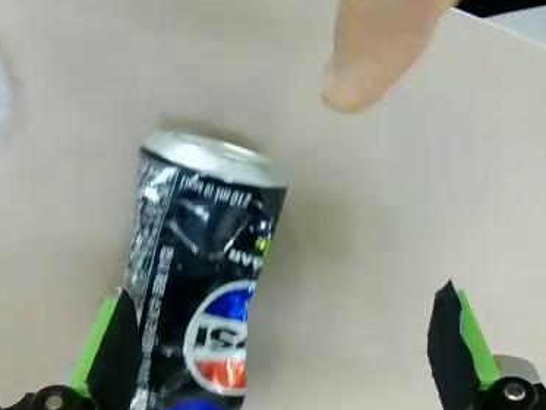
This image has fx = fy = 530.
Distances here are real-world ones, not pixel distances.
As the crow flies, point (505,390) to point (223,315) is 9 centimeters.
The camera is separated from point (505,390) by 10 centimeters.
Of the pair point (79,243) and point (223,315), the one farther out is point (79,243).
